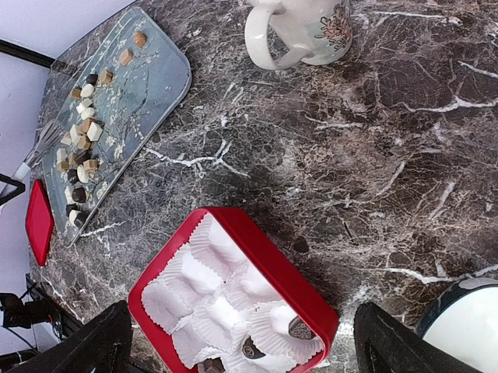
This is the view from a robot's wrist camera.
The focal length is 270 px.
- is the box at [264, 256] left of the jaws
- No.
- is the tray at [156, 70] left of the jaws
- Yes.
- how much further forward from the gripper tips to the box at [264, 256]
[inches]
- 4.8 in.
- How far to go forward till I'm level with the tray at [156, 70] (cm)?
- 35.5 cm.
